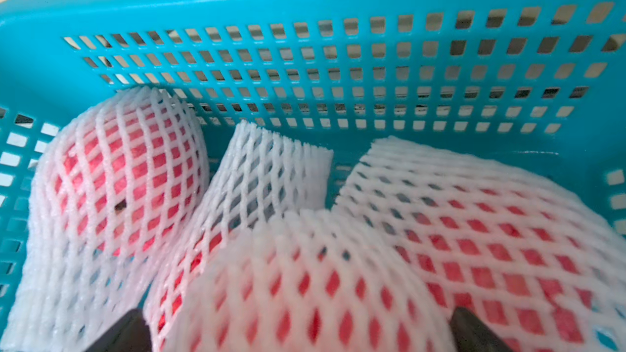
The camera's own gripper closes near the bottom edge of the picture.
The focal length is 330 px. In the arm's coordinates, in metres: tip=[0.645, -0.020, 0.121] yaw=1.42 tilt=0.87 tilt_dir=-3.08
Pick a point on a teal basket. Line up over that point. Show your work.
Teal basket: pixel (565, 56)
Where the gripper would land: (293, 329)
Gap right in the image ~ 0.103 m
Gap up in the image ~ 0.090 m
Image right, in the arm's axes = (cos(yaw), sin(yaw)) = (cos(1.42), sin(1.42)) = (0.150, 0.989)
Image up, in the arm's axes = (-sin(yaw), cos(yaw)) = (-0.989, 0.150)
Move = gap right * image right + gap up * image up = 0.103 * (0.150, 0.989) + 0.090 * (-0.989, 0.150) = (-0.074, 0.115) m
Goal = tip + move = (0.645, -0.020) + (-0.074, 0.115) = (0.571, 0.095) m
Distance to move = sqrt((-0.074)**2 + 0.115**2) = 0.137 m
Lined up already (within 0.02 m)? 0.137 >= 0.02, so no
